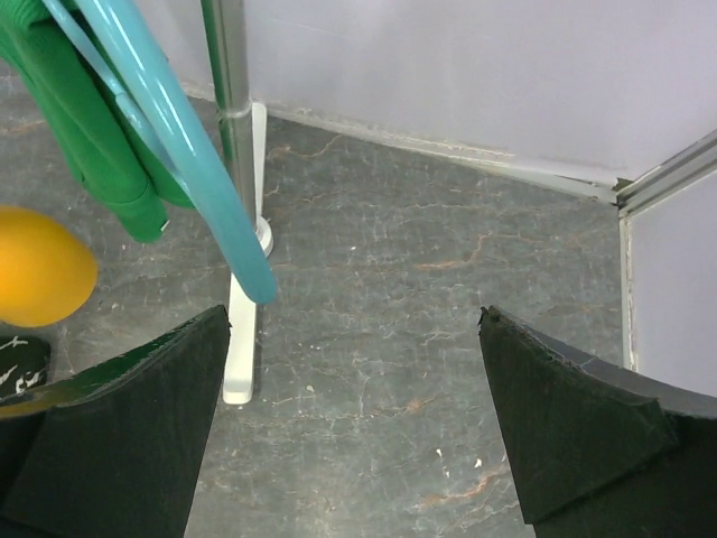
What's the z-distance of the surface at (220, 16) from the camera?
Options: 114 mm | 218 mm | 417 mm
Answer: 218 mm
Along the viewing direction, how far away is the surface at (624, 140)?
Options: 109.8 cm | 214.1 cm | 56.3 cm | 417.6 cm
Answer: 56.3 cm
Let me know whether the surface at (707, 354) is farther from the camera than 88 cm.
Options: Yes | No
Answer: No
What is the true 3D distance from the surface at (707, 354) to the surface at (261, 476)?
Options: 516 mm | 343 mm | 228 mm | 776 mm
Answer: 516 mm
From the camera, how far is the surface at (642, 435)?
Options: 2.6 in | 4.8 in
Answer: 2.6 in
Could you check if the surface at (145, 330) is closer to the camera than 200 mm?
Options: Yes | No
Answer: No
